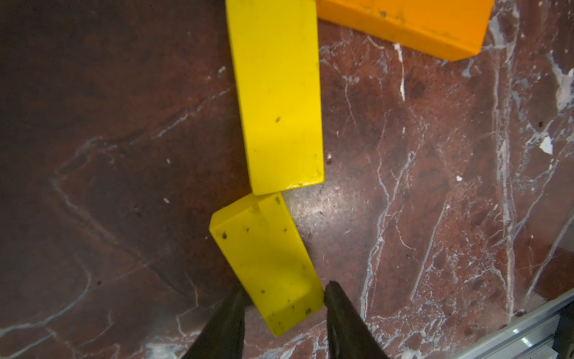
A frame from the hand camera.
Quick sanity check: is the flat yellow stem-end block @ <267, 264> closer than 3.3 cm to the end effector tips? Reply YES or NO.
YES
